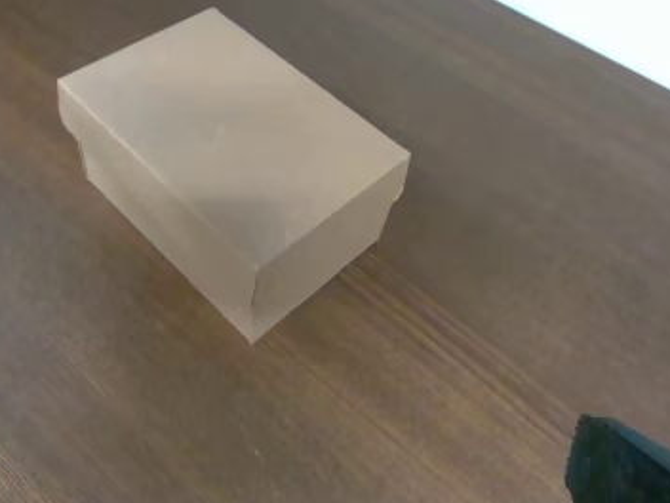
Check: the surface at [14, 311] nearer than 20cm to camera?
No
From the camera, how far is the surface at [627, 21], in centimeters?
63.6cm
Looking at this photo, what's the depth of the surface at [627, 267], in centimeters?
51.2cm
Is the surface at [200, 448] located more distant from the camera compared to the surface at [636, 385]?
No
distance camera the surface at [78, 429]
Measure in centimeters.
36.9cm
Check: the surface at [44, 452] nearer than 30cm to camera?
No
